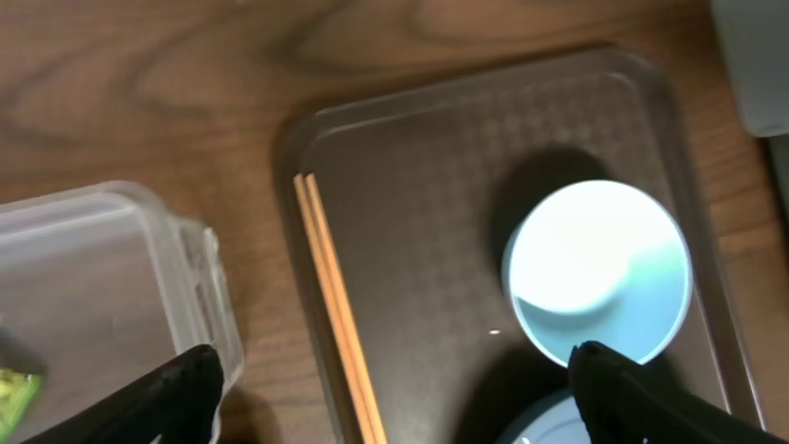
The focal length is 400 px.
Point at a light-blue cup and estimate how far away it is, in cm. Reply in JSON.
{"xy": [598, 270], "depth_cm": 29.6}
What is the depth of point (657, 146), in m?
0.309
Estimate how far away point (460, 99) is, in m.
0.295
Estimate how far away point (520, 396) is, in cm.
28.7
